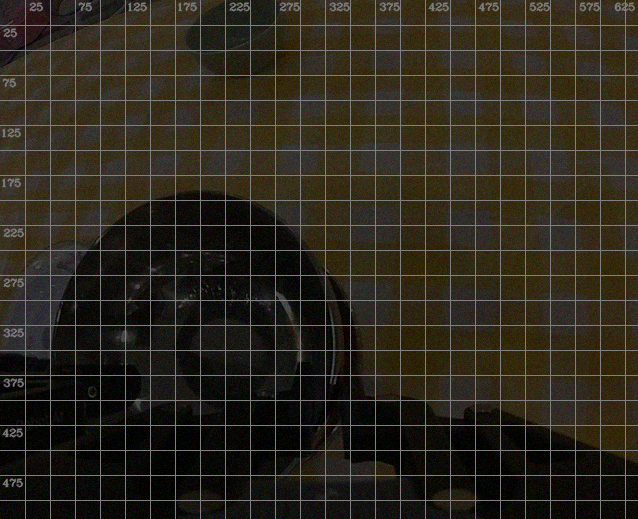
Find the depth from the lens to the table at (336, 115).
33.5 centimeters.
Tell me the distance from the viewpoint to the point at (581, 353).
22.3 centimeters.
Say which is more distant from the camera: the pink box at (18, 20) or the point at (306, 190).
The pink box at (18, 20).
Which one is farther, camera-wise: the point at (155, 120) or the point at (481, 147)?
The point at (155, 120).
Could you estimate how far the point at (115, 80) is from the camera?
44.1 centimeters.
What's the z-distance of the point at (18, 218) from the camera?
38.8 centimeters.
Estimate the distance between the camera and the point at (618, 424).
19.9 centimeters.
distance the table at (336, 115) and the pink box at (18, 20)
204.5 centimeters.
